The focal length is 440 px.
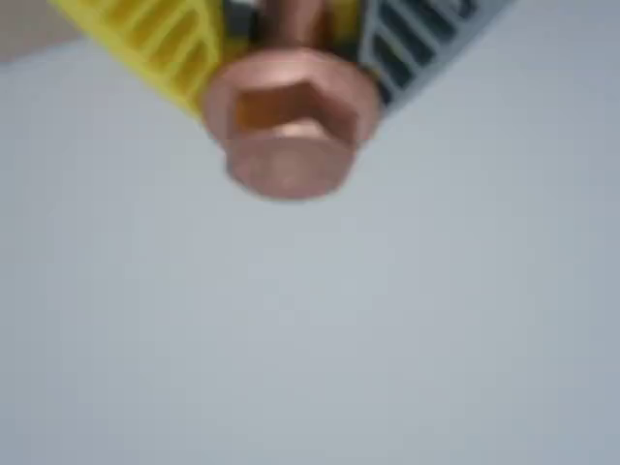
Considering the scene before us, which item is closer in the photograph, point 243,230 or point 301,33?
point 301,33

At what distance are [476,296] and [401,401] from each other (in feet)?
0.39

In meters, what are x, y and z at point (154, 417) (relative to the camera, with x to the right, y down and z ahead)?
(-0.145, 0.190, 0.442)

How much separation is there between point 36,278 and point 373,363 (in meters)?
0.35

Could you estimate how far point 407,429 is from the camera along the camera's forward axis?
1.358 ft

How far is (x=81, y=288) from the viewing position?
17.58 inches

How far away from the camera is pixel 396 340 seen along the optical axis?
1.355ft

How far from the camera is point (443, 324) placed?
0.41 meters

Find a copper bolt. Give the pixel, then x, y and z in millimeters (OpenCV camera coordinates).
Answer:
[289,121], at (-2, -17, 71)

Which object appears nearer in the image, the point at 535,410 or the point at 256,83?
the point at 256,83

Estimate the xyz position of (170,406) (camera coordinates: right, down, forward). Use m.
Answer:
(-0.129, 0.178, 0.439)

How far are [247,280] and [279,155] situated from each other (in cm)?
36.0

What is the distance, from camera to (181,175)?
0.43 m

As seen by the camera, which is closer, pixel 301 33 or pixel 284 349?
pixel 301 33

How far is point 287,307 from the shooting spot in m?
0.42

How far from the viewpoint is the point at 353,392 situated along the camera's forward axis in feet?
1.37

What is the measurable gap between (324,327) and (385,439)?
0.12 metres

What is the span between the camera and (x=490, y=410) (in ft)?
1.33
